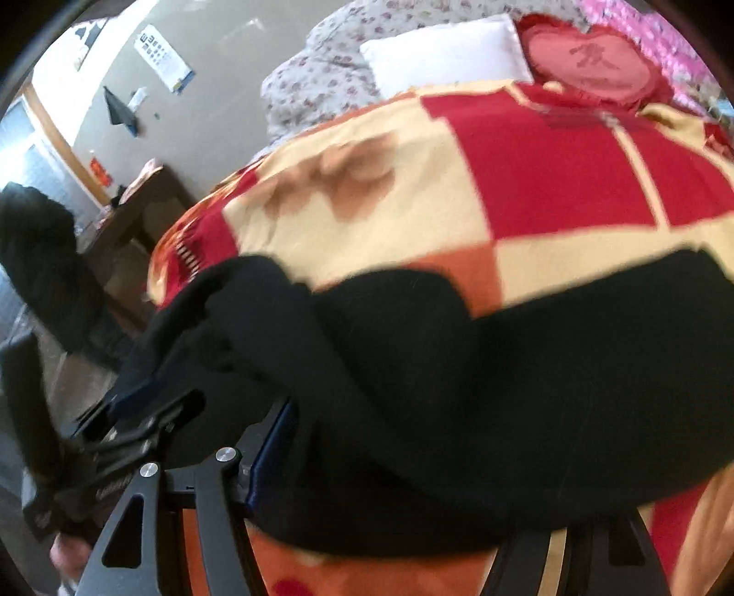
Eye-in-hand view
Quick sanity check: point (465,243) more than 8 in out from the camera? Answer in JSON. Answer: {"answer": false}
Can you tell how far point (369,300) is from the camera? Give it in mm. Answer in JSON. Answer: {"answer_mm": 159}
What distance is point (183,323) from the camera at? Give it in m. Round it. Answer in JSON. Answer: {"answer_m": 0.24}
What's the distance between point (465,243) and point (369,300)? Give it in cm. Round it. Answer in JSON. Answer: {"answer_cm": 7}
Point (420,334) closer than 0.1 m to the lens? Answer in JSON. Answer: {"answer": false}
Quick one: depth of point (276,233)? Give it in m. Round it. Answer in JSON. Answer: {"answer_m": 0.25}
